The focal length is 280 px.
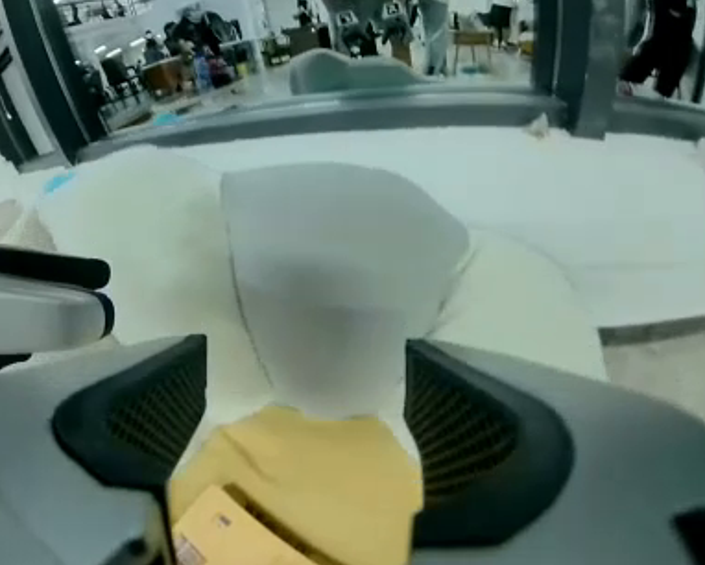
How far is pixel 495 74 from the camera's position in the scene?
91.01 inches

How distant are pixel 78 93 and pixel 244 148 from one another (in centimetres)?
92.0

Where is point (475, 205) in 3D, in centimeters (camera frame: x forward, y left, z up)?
(38.3, -17.9, 10.2)

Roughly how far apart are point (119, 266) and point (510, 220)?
47.6cm

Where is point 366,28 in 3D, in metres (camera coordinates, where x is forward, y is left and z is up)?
(0.857, -0.106, 1.035)

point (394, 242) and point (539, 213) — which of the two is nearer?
point (394, 242)

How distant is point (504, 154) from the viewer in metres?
0.439

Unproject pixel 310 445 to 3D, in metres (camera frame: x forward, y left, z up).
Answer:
(0.335, 0.044, -0.204)

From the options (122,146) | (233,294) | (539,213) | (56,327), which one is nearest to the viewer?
(56,327)

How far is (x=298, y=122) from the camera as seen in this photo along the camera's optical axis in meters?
0.536

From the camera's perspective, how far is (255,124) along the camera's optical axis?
550 mm

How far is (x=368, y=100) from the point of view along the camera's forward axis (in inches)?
20.41

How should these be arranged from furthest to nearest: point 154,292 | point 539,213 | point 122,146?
point 122,146 → point 539,213 → point 154,292

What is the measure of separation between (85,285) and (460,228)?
337 millimetres

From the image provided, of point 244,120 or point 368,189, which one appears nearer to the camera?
point 368,189

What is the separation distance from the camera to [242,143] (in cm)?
57.0

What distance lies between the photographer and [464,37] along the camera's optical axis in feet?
6.810

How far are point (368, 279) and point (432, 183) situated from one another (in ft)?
0.791

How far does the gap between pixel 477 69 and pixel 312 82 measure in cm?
278.5

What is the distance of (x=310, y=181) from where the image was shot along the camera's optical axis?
0.806ft

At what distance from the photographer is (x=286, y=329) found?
28.8cm

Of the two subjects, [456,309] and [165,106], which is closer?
[456,309]

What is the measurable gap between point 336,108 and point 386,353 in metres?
0.490
